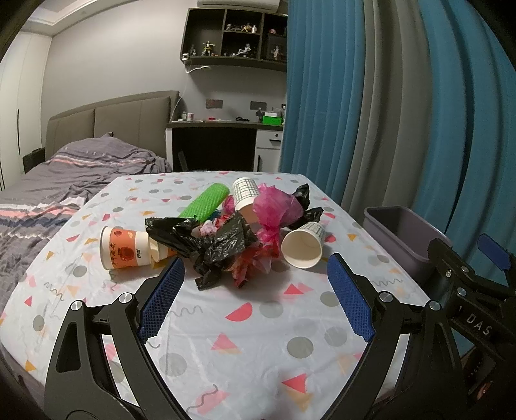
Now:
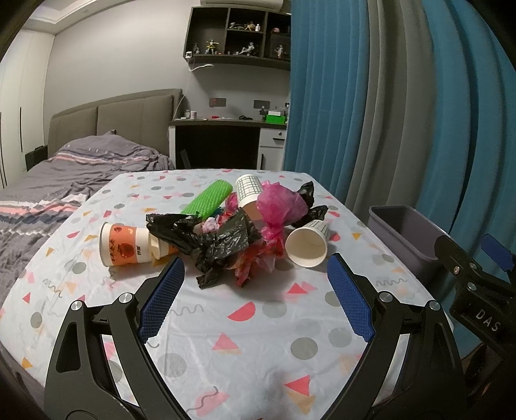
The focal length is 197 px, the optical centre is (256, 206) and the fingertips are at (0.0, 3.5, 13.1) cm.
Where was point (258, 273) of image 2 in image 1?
[255, 274]
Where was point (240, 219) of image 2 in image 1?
[237, 222]
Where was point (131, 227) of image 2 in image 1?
[131, 231]
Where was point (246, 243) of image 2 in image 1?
[243, 246]
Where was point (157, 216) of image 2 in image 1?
[156, 220]
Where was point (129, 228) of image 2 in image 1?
[129, 232]
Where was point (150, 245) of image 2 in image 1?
[149, 248]
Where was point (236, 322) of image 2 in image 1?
[234, 323]
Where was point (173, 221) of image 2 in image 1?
[172, 225]
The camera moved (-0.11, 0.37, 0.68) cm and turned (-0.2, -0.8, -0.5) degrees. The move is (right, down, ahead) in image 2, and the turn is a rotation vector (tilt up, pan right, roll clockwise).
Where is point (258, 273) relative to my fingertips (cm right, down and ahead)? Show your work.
In image 1: (255, 274)
Lens distortion: small
With the camera's turn undone = (255, 274) rotated by (0.2, 0.8, 0.5) degrees = (257, 273)
Parallax in x = 257 - 258 = -1 px, too small to triangulate
Estimated depth ≈ 28.3 cm
Right of the camera ≈ 0.4 cm
Down from the camera ≈ 10.1 cm
Offset = (right, down, depth) - fingertips = (0.4, 10.1, 28.3) - (0.0, 3.5, 13.1) = (0.4, 6.6, 15.2) cm
Would closing now pinch that exact spot? no
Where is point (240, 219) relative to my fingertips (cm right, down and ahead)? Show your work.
In image 1: (237, 222)
Lens distortion: small
With the camera's turn undone = (237, 222) rotated by (0.2, 0.8, 0.5) degrees = (240, 221)
Parallax in y = 221 - 219 = 2 px, too small to triangulate
Estimated depth ≈ 26.6 cm
Right of the camera = (x - centre x) · depth / focal length = (240 - 256) · 26.6 / 197 = -2.2 cm
Down from the camera = (y - centre y) · depth / focal length = (219 - 206) · 26.6 / 197 = 1.8 cm
Offset = (right, down, depth) - fingertips = (-2.2, 1.8, 26.6) - (0.0, 3.5, 13.1) = (-2.2, -1.7, 13.5) cm
Would closing now pinch that exact spot? no
